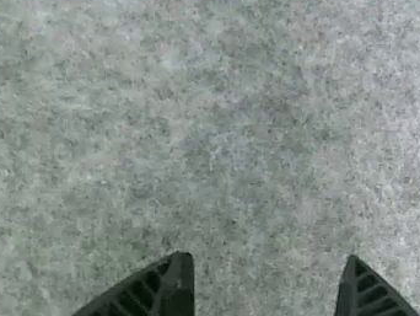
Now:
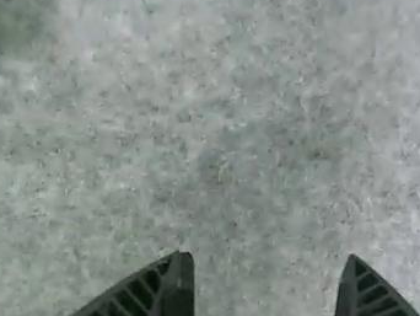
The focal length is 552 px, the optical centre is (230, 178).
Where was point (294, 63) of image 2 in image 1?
[291, 27]
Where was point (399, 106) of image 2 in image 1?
[414, 77]
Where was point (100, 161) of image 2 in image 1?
[59, 148]
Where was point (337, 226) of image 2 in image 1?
[355, 221]
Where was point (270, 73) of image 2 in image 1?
[265, 38]
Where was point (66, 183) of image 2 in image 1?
[16, 178]
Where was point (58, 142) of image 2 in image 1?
[3, 124]
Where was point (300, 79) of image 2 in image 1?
[300, 46]
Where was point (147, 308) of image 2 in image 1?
on the gripper
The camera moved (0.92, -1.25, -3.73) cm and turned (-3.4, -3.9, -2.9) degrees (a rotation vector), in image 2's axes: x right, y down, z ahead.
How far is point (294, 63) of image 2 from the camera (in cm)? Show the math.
Same point in image 1: (291, 27)
Lens distortion: small
Corrected for the turn = (291, 27) rotated by (3.4, 3.9, 2.9) degrees = (340, -6)
Parallax in y = -6 - 63 = -69 px
Pixels from centre = -6 - 178 = -184 px
Depth = (focal length · move down - pixels from centre · move ahead) / parallax = (552 · (-1.25) - (-184) · (-3.73)) / (-69) = (-690 - 686.32) / (-69) = -1376.32 / (-69) = 19.9 cm
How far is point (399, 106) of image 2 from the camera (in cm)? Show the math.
Same point in image 1: (414, 77)
Lens distortion: small
Corrected for the turn = (414, 77) rotated by (3.4, 3.9, 2.9) degrees = (465, 50)
Parallax in x = 465 - 399 = 66 px
Pixels from centre = 465 - 230 = 235 px
Depth = (focal length · move right - pixels from centre · move ahead) / parallax = (552 · 0.92 - 235 · (-3.73)) / 66 = (507.84 - (-876.55)) / 66 = 1384.39 / 66 = 21.0 cm
